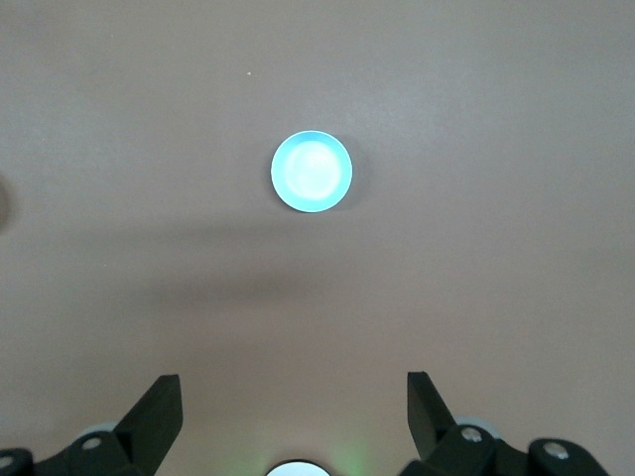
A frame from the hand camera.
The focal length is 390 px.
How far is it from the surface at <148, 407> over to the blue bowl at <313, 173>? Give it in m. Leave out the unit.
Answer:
0.508
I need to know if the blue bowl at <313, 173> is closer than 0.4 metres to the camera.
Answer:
no
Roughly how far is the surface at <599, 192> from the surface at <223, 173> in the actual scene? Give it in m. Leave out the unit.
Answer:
0.605
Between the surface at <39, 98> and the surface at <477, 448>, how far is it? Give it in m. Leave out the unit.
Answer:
0.741
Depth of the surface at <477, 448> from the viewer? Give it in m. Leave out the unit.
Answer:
0.098
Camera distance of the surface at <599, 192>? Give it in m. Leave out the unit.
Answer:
0.612
